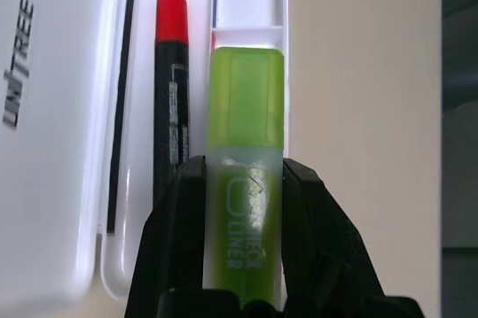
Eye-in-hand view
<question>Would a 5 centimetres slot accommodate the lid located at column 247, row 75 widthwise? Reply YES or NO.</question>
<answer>YES.</answer>
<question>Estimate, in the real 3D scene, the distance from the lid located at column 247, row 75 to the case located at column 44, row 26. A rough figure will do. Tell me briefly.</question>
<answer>Just about 10 centimetres.</answer>
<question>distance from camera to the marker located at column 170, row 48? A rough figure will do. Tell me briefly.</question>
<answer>About 18 centimetres.</answer>
